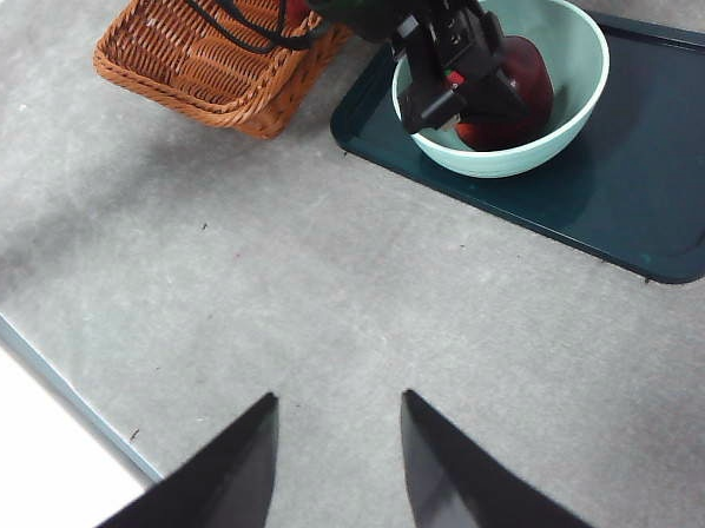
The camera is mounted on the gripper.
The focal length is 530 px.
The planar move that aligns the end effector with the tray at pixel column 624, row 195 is 167 millimeters right and 6 millimeters up.
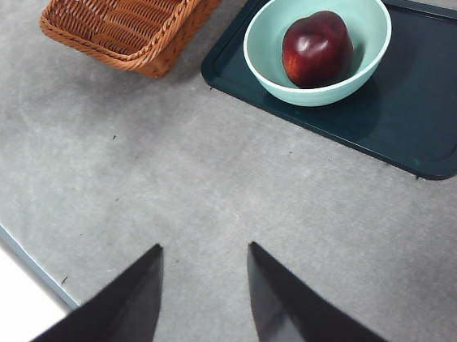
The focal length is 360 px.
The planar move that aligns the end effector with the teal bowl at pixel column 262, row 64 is 55 millimeters right and 38 millimeters up.
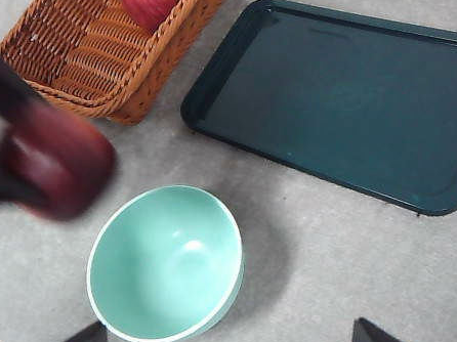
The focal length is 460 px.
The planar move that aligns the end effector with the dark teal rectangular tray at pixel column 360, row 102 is 111 millimeters right and 26 millimeters up.
